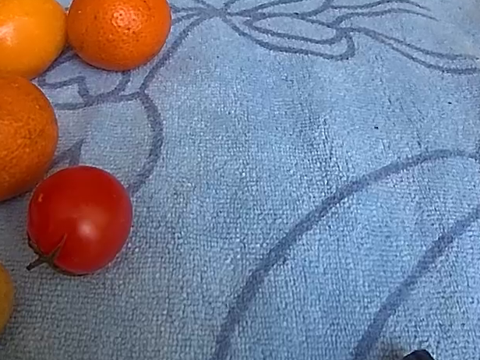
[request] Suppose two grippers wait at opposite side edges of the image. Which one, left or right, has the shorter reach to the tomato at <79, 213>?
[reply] left
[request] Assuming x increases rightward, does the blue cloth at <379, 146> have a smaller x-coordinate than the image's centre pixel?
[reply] no
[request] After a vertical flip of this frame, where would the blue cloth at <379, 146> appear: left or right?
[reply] right
